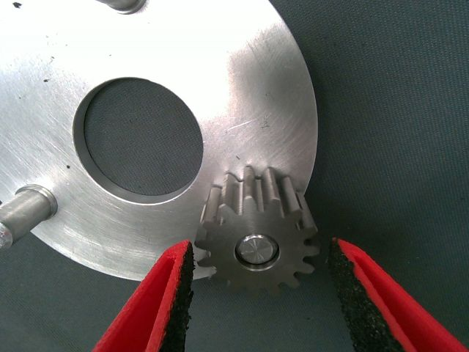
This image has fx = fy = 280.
How wide does the hand have to open to take the planetary gear?
3.7 cm
In this picture, how far from the camera is the disc?
9.8 cm
Report the depth value at the planetary gear.
8.9 cm
